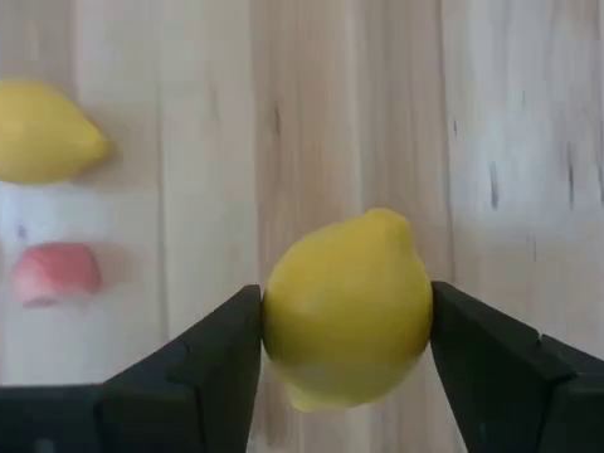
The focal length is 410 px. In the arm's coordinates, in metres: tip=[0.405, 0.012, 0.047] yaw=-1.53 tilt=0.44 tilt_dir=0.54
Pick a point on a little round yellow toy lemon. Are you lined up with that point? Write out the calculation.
Little round yellow toy lemon: pixel (345, 308)
Where the gripper would land: (346, 298)
Offset right in the picture ≈ 0.002 m
Offset up in the picture ≈ 0.000 m
Picture right, in the arm's axes = (cos(yaw), sin(yaw)) = (cos(-1.53), sin(-1.53)) = (0.041, -0.999)
Picture up, in the arm's axes = (-sin(yaw), cos(yaw)) = (0.999, 0.041)
Move = offset right · picture right + offset up · picture up = 0.002 · (0.041, -0.999) + 0.000 · (0.999, 0.041) = (0.000, -0.002) m
New position = tip + move = (0.405, 0.012) + (0.000, -0.002) = (0.405, 0.010) m
Distance to move = √(0.000² + (-0.002)²) = 0.002 m
Lined up (within 0.02 m)? 0.002 < 0.02, so yes
